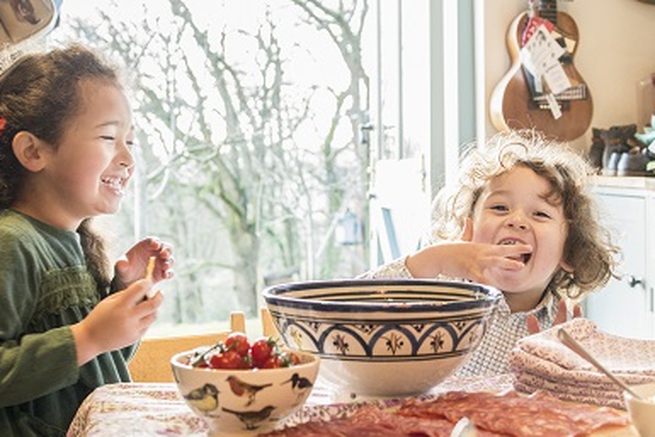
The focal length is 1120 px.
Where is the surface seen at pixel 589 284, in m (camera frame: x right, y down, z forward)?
(0.48, 0.12, 2.05)

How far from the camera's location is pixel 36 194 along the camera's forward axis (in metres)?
1.77

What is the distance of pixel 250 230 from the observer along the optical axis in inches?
217

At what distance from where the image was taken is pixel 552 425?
1.02 metres

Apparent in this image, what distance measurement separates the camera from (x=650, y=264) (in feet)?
10.6

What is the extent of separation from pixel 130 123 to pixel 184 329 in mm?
3699

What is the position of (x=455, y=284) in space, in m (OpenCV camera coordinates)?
(0.16, 0.08, 1.38)

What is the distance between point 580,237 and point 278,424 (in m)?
1.10

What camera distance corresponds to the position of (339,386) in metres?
1.25

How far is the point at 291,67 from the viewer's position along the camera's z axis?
5378mm

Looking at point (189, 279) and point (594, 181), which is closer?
point (594, 181)

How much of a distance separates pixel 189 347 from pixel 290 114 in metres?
3.60

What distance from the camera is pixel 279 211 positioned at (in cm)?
552

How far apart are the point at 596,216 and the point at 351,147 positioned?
3.45 metres

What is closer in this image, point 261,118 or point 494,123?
point 494,123

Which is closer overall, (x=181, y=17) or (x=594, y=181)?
(x=594, y=181)

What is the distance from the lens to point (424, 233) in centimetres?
392

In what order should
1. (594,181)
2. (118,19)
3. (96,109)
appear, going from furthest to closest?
(118,19), (594,181), (96,109)

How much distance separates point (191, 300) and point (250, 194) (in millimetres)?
596

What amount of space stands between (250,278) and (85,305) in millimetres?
3887

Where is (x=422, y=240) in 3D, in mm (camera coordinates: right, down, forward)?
(337, 78, 3962)

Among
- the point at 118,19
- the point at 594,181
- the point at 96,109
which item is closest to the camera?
the point at 96,109

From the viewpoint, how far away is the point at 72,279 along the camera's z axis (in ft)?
5.42
